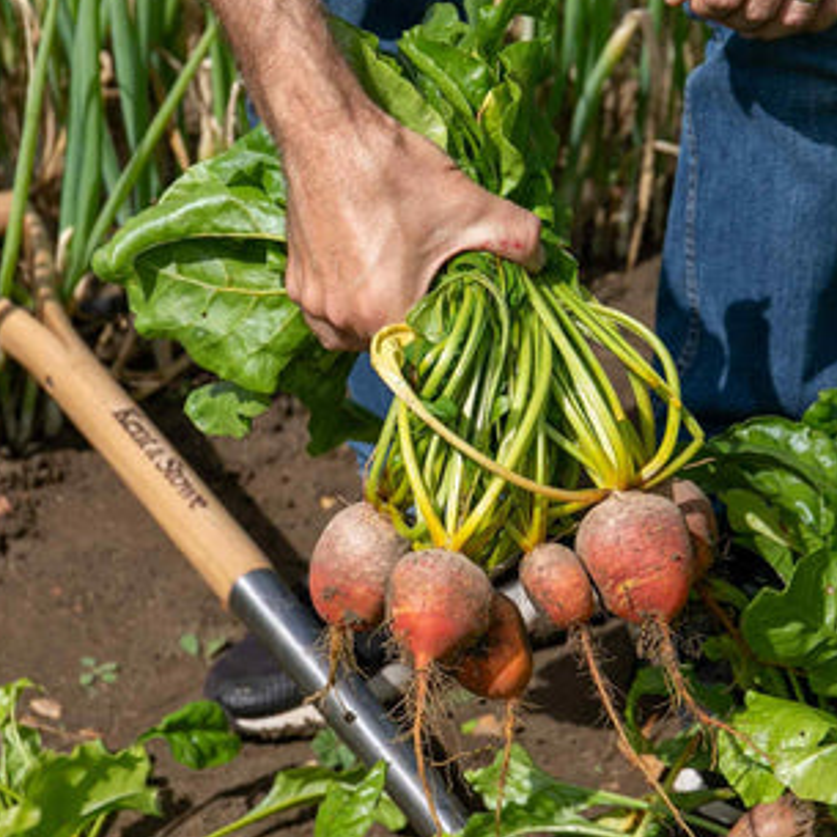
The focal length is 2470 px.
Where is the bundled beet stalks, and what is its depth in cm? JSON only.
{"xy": [465, 385], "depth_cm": 153.0}
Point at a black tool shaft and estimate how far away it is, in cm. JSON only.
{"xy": [341, 698], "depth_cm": 174.8}
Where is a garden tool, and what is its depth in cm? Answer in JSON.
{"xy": [193, 514], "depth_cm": 188.2}
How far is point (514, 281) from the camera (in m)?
1.562
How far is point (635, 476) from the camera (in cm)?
153.0
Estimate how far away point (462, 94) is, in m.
1.618
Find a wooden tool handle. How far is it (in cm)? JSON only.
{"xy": [122, 440], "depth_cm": 192.7}
